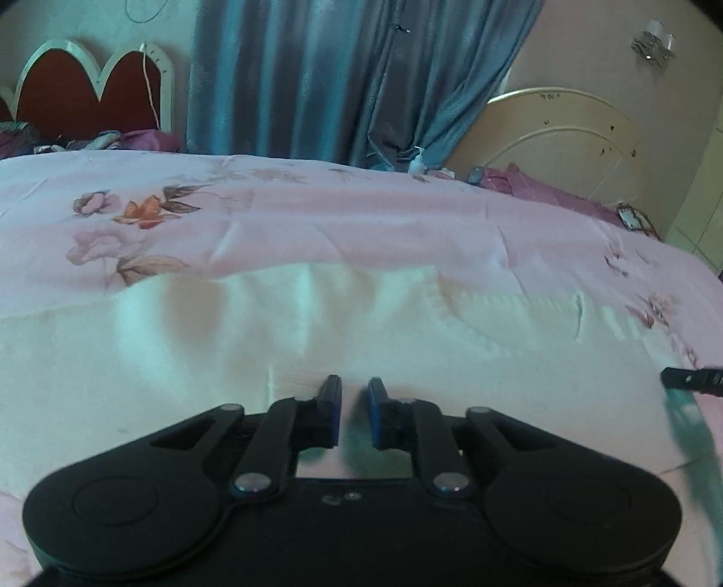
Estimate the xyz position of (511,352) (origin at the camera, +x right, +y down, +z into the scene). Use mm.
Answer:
(101, 30, 195)

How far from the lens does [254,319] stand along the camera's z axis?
177mm

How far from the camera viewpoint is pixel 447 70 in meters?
1.112

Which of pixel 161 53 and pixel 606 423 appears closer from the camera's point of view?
pixel 606 423

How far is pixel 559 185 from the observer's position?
146.6cm

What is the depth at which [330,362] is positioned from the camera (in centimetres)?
16.6

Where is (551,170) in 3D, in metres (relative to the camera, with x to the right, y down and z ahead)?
(1.031, -0.697, 1.416)

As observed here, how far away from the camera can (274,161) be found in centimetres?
34.9

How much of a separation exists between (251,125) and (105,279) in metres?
1.271

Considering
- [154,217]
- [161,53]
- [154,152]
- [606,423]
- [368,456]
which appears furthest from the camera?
[161,53]

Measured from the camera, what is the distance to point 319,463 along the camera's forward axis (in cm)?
12.3

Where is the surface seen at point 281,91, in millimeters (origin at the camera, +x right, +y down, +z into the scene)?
(-283, -850, 1121)

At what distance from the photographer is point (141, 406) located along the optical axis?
12.5 centimetres

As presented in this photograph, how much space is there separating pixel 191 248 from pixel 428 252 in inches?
7.08

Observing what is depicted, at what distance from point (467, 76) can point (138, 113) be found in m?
1.427

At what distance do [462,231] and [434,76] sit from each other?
48.18 inches

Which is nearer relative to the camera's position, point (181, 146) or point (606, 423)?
point (606, 423)

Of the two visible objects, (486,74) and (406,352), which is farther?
(486,74)

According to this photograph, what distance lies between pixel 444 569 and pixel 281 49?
56.62 inches

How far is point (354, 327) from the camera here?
0.187 m

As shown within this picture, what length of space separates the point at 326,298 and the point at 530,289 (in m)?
0.180

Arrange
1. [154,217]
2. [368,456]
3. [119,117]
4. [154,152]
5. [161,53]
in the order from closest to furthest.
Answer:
[368,456] < [154,217] < [154,152] < [161,53] < [119,117]

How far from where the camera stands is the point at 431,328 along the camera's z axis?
198mm
